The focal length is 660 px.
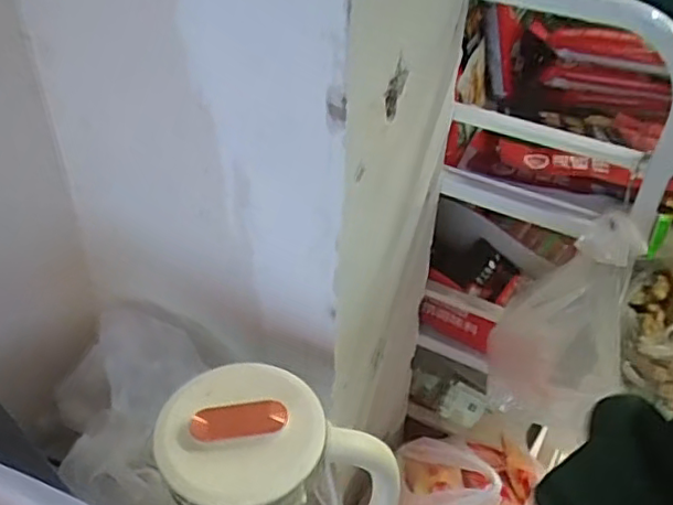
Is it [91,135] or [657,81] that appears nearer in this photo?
[91,135]

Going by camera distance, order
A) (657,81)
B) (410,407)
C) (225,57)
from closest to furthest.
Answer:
1. (225,57)
2. (657,81)
3. (410,407)

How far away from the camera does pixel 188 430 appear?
504 millimetres

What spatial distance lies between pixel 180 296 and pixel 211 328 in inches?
1.82

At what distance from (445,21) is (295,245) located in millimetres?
232

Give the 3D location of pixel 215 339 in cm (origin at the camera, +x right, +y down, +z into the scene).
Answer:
(-12.7, 9.1, 69.8)

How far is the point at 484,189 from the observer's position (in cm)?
71.9

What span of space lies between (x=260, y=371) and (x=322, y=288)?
0.287ft

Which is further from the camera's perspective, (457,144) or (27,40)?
(457,144)

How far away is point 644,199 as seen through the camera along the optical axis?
25.43 inches

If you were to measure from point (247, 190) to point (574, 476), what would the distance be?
0.323 meters

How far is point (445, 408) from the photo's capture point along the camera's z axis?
1077 mm

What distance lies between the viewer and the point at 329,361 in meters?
0.623

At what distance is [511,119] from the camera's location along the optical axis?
65.7cm

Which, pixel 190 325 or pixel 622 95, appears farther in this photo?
pixel 622 95

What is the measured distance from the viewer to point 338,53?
1.428 feet

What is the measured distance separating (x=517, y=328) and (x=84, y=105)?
50.3 centimetres

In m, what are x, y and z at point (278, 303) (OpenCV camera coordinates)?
(-0.054, 0.048, 0.613)

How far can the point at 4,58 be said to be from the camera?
0.585 meters

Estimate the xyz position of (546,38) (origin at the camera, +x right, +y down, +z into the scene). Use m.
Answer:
(0.259, -0.265, 0.817)

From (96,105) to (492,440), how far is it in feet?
2.201

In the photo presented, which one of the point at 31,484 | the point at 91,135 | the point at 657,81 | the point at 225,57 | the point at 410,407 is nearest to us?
the point at 31,484

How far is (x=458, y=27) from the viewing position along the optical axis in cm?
59.9
